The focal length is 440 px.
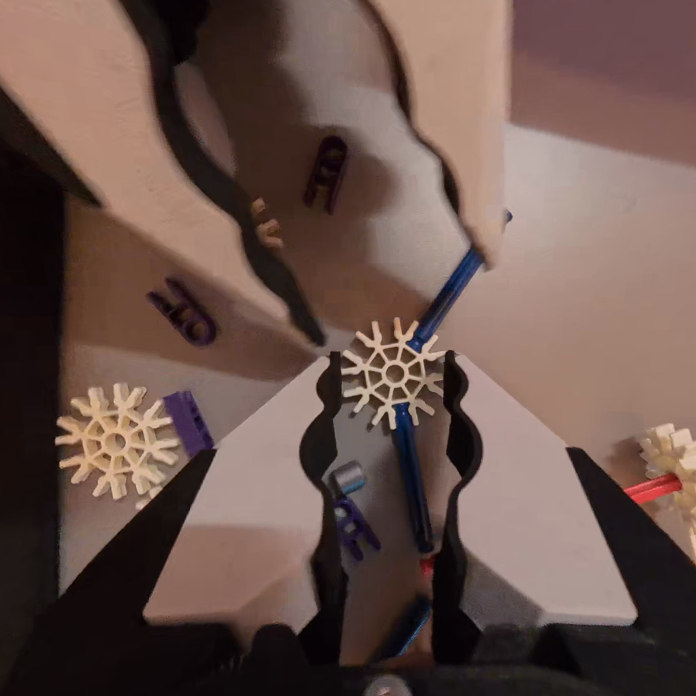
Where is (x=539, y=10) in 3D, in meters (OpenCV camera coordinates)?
(0.069, -0.116, 0.163)

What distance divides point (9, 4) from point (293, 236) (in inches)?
3.45

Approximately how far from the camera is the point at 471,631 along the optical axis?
5.80 inches

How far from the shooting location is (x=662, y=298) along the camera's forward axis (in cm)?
15.6

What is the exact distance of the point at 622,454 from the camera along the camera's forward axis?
0.153 m

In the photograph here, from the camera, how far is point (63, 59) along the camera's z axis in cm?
8.5

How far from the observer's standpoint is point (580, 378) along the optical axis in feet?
0.509

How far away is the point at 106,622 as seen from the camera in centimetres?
6.1

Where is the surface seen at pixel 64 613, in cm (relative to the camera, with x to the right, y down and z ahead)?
(-3.9, 3.8, 6.2)

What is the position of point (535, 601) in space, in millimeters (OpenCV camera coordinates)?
(28, 37, 57)

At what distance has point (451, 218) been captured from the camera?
159 millimetres

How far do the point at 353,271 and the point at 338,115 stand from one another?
52mm

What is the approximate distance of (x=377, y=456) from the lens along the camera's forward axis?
0.508 ft

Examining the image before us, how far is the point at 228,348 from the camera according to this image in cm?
15.8
